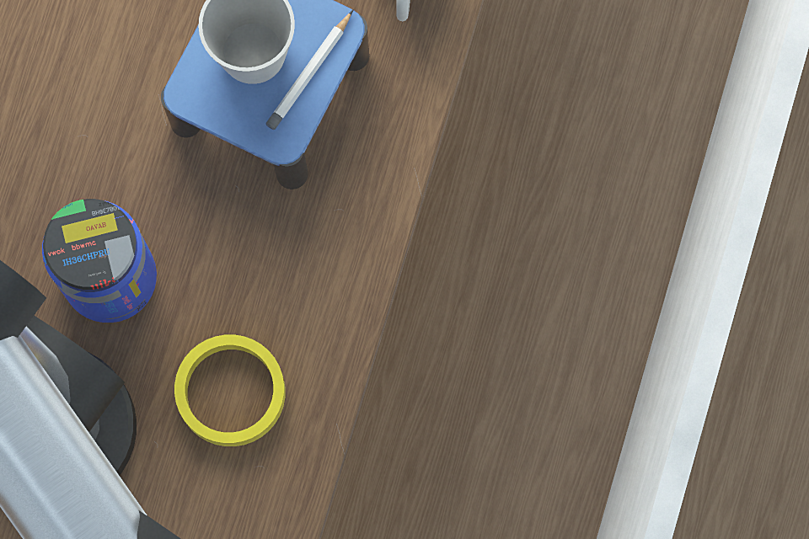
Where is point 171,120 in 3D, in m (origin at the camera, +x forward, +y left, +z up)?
(2.302, 0.201, 0.129)

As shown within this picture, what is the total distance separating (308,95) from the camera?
2.268 metres

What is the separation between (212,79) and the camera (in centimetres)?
227.1

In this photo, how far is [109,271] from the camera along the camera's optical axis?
218.2cm

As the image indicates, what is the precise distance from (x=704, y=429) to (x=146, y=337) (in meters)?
0.859

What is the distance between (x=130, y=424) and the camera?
7.455ft

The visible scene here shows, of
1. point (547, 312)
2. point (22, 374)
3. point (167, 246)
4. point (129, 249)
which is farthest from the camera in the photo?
point (547, 312)

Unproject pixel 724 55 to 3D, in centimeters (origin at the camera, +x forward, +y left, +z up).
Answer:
(304.5, -36.5, 24.5)

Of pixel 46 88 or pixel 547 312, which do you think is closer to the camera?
pixel 46 88

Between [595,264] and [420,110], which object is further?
[595,264]

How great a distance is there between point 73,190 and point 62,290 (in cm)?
16.2

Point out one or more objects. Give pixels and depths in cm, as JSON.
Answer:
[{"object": "pencil", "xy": [308, 73], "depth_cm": 226.2}, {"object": "jar", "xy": [99, 260], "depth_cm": 218.4}]

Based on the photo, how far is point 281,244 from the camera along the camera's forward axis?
2.335m

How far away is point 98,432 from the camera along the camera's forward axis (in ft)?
7.442

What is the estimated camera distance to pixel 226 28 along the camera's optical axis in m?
2.259

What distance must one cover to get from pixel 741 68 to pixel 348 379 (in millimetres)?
647

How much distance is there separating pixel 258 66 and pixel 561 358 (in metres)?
0.888

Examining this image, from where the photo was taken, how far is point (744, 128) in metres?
2.294
